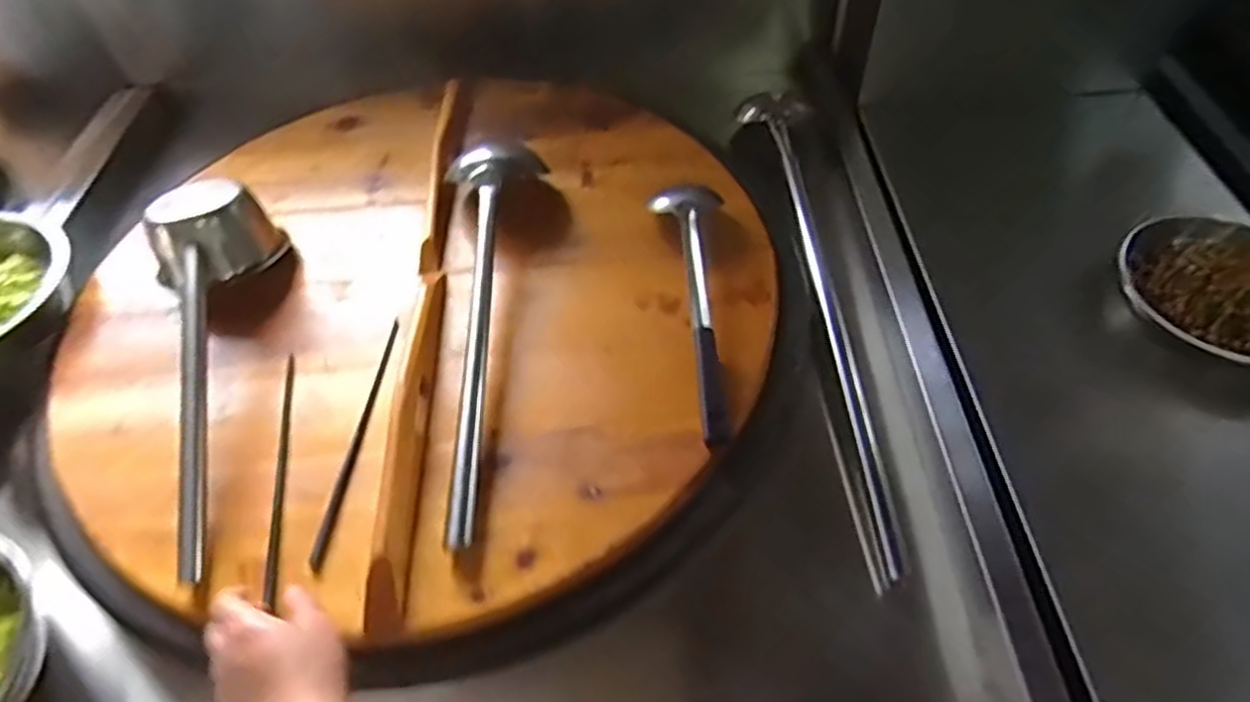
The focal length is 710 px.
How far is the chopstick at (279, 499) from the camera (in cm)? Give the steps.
Opposite edges: (291, 355), (267, 609)
Real size ≈ 23.8 cm
Size in pixels = √((291 − 267)² + (609 − 355)²) = 255 px
Depth = focal length × real size / size in pixels = 710 × 23.8 / 255 = 66.3 cm
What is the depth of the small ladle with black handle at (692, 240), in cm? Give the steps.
Opposite edges: (669, 188), (729, 440)
Real size ≈ 26.4 cm
Size in pixels = √((729 − 669)² + (440 − 188)²) = 259 px
Depth = focal length × real size / size in pixels = 710 × 26.4 / 259 = 72.4 cm
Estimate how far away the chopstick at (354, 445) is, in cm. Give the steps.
Opposite edges: (396, 318), (312, 572)
Real size ≈ 25.5 cm
Size in pixels = √((396 − 312)² + (572 − 318)²) = 268 px
Depth = focal length × real size / size in pixels = 710 × 25.5 / 268 = 67.6 cm
